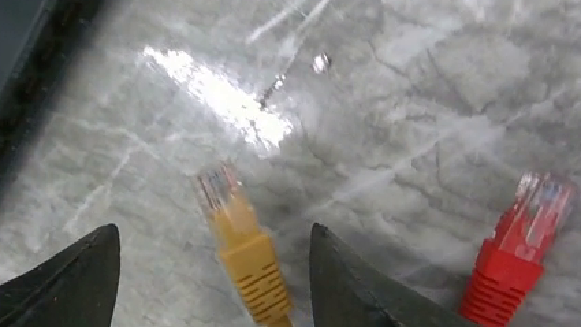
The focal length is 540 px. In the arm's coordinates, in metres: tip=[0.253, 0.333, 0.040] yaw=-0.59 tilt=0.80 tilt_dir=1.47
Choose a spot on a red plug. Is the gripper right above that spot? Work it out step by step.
Red plug: at (507, 272)
Where the gripper would land: (249, 218)
Offset right in the image ≈ 0.074 m
Offset up in the image ≈ -0.003 m
Image right, in the arm's axes = (cos(yaw), sin(yaw)) = (cos(-0.59), sin(-0.59)) = (0.831, -0.556)
Image up, in the arm's axes = (-sin(yaw), cos(yaw)) = (0.556, 0.831)
Move = offset right × image right + offset up × image up = 0.074 × (0.831, -0.556) + (-0.003) × (0.556, 0.831) = (0.060, -0.044) m
New position = tip + move = (0.253, 0.333) + (0.060, -0.044) = (0.313, 0.289) m
Distance to move = √(0.060² + (-0.044)²) = 0.074 m
Lined up (within 0.02 m)? 0.074 ≥ 0.02, so no
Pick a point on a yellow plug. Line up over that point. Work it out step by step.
Yellow plug: at (245, 251)
Where the gripper would land: (249, 218)
Offset right in the image ≈ 0.014 m
Offset up in the image ≈ 0.002 m
Image right, in the arm's axes = (cos(yaw), sin(yaw)) = (cos(-0.59), sin(-0.59)) = (0.831, -0.556)
Image up, in the arm's axes = (-sin(yaw), cos(yaw)) = (0.556, 0.831)
Move = offset right × image right + offset up × image up = 0.014 × (0.831, -0.556) + 0.002 × (0.556, 0.831) = (0.013, -0.006) m
New position = tip + move = (0.253, 0.333) + (0.013, -0.006) = (0.266, 0.327) m
Distance to move = √(0.013² + (-0.006)²) = 0.014 m
Lined up before the move (within 0.02 m)? 0.014 < 0.02, so yes
